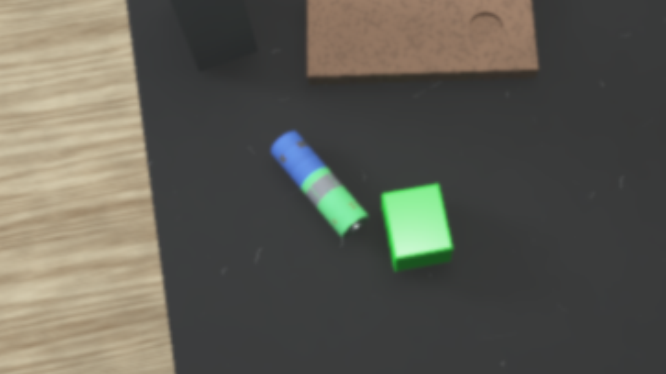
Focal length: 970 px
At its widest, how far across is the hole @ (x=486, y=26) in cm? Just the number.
2.0
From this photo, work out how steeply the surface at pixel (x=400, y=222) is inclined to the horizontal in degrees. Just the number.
1
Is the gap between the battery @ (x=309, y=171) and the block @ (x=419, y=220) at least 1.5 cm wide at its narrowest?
no
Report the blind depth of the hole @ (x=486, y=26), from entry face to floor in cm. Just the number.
0.4
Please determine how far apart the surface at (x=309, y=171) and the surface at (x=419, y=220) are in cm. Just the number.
6.8
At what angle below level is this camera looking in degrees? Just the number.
69
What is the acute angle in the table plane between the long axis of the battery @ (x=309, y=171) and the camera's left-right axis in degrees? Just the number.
52
